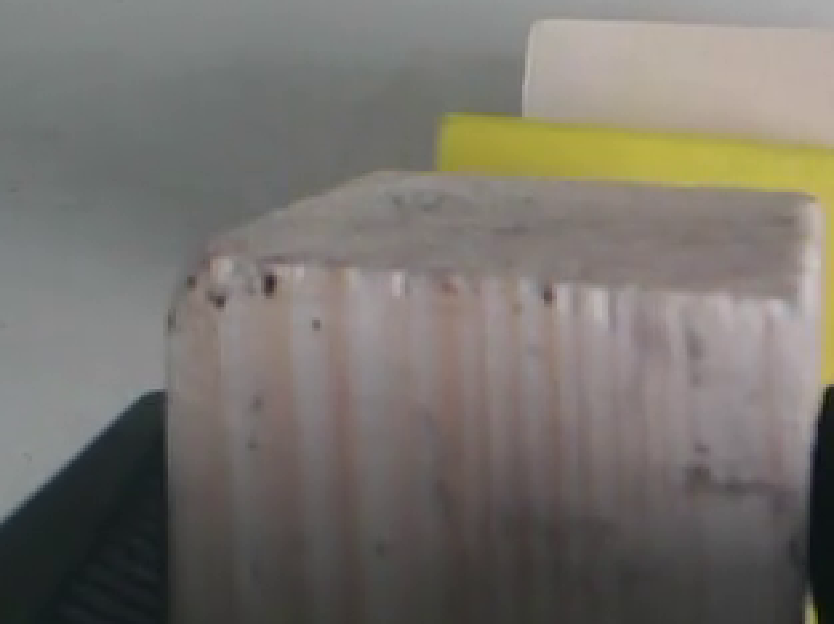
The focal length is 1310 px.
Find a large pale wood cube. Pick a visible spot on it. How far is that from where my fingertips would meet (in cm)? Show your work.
Where the fingertips would meet: at (513, 488), depth ≈ 12.0 cm
Large pale wood cube: at (491, 417), depth ≈ 9.5 cm
Ahead = object depth - fingertip depth = 9.5 - 12.0 = -2.5 cm
Right of the fingertips ≈ -0.2 cm
Down from the fingertips ≈ -1.2 cm
Distance = sqrt(ahead^2 + right^2 + down^2) = sqrt((-2.5)^2 + (-0.2)^2 + (-1.2)^2) = 2.8 cm
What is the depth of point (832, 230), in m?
0.152
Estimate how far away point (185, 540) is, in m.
0.101
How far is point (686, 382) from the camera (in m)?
0.091
